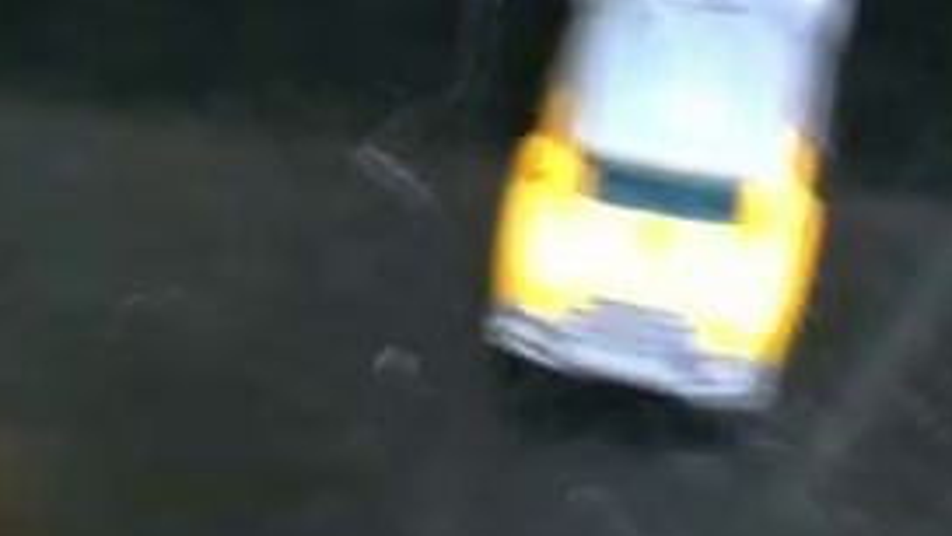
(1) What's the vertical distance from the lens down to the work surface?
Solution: Roughly 9.3 inches
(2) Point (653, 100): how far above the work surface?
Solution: Roughly 2.6 inches
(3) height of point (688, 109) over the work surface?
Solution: Roughly 2.6 inches
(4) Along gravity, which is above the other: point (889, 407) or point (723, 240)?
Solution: Point (723, 240)
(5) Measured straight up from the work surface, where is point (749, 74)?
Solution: Roughly 2.6 inches
